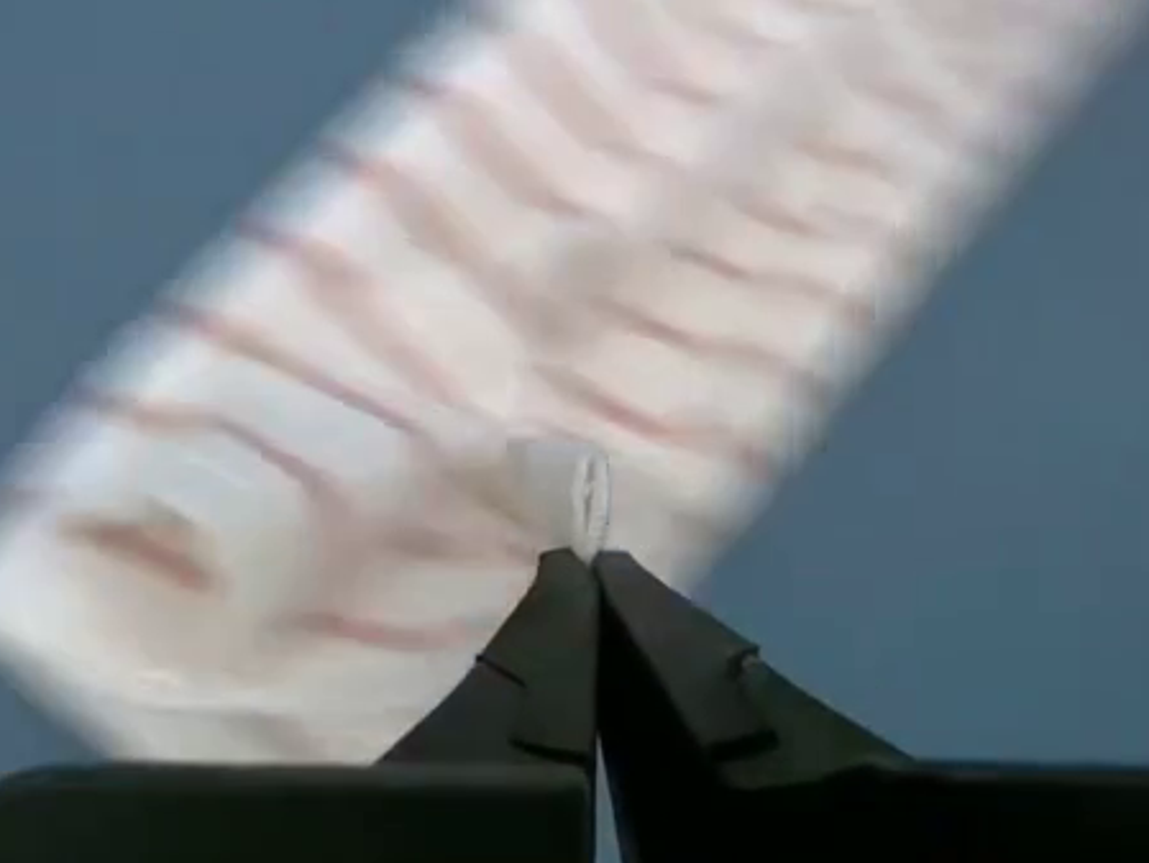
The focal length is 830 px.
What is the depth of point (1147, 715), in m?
0.330
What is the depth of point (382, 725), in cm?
23.4
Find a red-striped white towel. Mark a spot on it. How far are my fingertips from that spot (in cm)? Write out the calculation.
Where the fingertips would meet: at (590, 606), depth ~ 11.0 cm
Red-striped white towel: at (510, 352), depth ~ 25.3 cm
Ahead = object depth - fingertip depth = 25.3 - 11.0 = 14.3 cm
Right of the fingertips ~ -1.1 cm
Down from the fingertips ~ -5.2 cm
Distance = sqrt(ahead**2 + right**2 + down**2) = sqrt(14.3**2 + (-1.1)**2 + (-5.2)**2) = 15.3 cm
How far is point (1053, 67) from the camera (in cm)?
33.5
